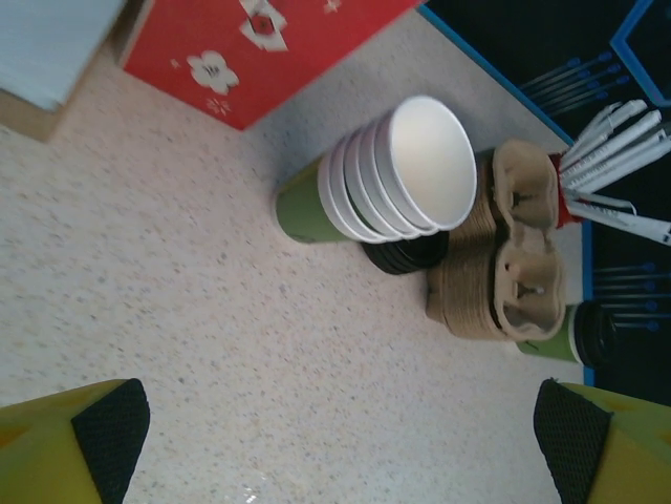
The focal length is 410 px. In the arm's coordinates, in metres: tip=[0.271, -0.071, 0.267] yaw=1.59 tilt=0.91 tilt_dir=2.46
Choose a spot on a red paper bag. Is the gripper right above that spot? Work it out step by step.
Red paper bag: at (229, 57)
Where the gripper would land: (115, 346)
Offset right in the image ≈ 0.037 m
Offset up in the image ≈ 0.198 m
Image right, in the arm's axes = (cos(yaw), sin(yaw)) = (cos(1.59), sin(1.59)) = (-0.019, 1.000)
Image up, in the arm's axes = (-sin(yaw), cos(yaw)) = (-1.000, -0.019)
Move = offset right · image right + offset up · image up = 0.037 · (-0.019, 1.000) + 0.198 · (-1.000, -0.019) = (-0.199, 0.033) m
Goal = tip + move = (0.271, -0.071) + (-0.199, 0.033) = (0.072, -0.038) m
Distance to move = √((-0.199)² + 0.033²) = 0.202 m
Lined up (within 0.02 m)? 0.202 ≥ 0.02, so no
